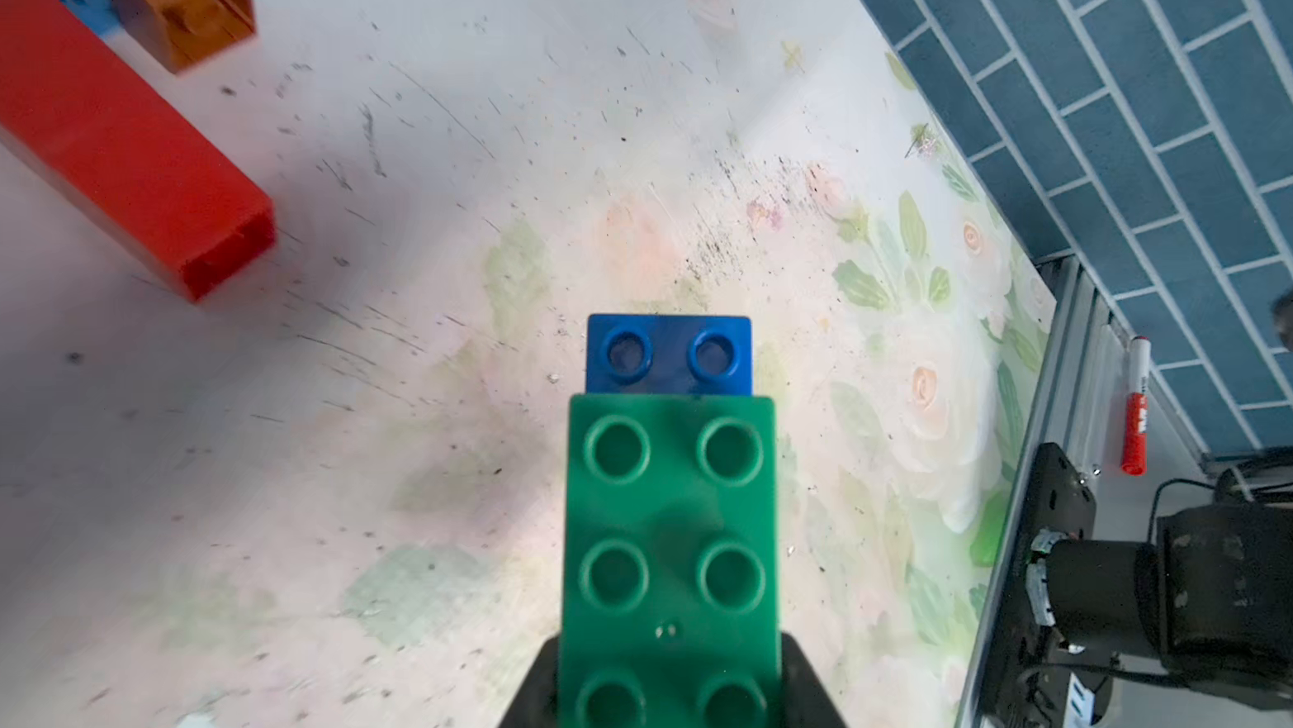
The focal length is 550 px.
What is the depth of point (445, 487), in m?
0.20
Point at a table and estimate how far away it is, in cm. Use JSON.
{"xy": [493, 54], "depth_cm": 25.2}
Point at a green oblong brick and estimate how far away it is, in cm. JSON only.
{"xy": [675, 568], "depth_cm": 7.8}
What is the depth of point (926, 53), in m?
0.50
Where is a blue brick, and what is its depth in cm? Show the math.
Location: (670, 356)
Edges: (587, 353), (751, 356)
Size in the image = sqrt((751 - 587)^2 + (356 - 353)^2) = 164 px
Real size ≈ 2.8 cm
Depth = focal length * real size / size in the image = 550 * 2.8 / 164 = 9.4 cm
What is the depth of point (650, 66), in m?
0.30
